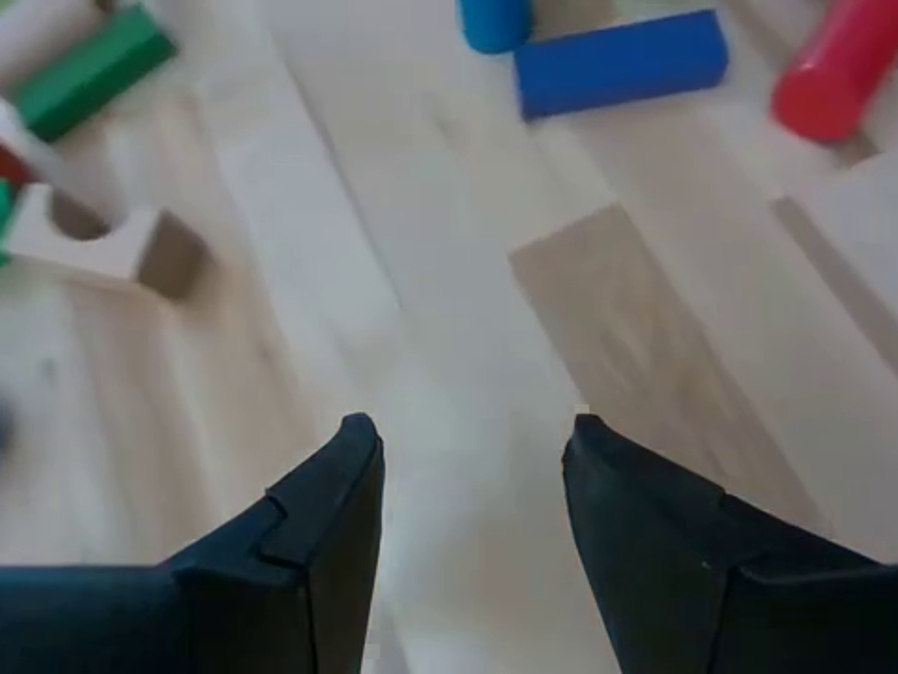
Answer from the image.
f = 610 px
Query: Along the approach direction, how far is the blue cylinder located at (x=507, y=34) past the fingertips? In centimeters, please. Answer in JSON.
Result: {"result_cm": 17.1}
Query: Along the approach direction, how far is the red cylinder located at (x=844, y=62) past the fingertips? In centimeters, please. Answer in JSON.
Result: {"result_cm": 11.6}
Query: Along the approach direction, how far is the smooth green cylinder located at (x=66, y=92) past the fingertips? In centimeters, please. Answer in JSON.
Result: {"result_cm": 19.0}
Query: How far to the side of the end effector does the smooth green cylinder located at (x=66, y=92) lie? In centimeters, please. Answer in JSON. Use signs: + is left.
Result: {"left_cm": 16.5}
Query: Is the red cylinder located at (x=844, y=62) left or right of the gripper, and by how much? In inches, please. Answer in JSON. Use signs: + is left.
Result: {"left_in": -5.0}
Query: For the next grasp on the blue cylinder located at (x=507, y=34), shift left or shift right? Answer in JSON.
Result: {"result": "right"}
